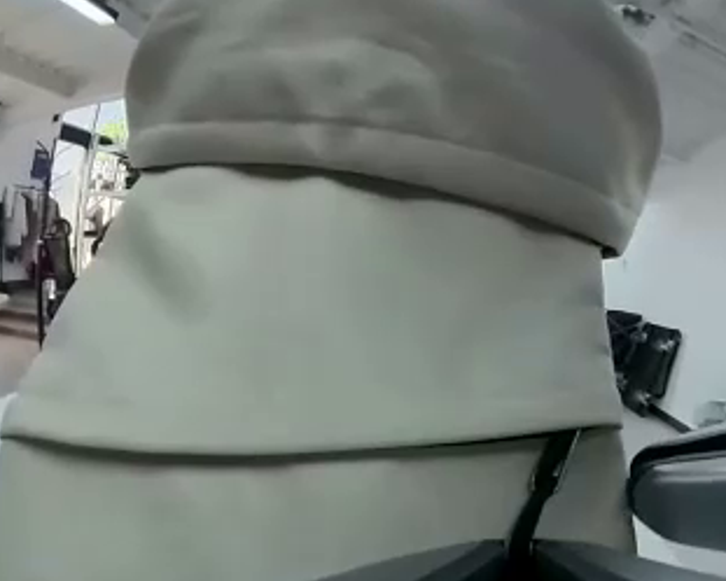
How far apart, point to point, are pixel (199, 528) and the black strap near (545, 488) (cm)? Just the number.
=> 11.0
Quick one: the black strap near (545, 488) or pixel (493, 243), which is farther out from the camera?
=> pixel (493, 243)
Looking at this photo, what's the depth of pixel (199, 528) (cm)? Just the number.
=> 9.6
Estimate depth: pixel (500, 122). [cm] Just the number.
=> 14.1
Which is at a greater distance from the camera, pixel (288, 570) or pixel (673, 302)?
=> pixel (673, 302)
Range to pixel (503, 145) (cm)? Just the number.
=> 14.2
